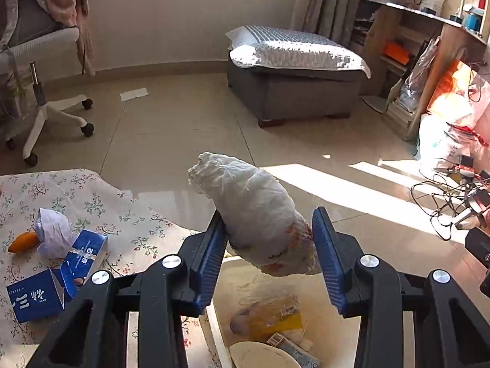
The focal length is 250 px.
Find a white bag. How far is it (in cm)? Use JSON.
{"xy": [267, 231], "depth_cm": 10.4}
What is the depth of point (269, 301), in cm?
42.2
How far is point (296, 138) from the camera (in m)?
1.10
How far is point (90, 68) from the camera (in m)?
0.97
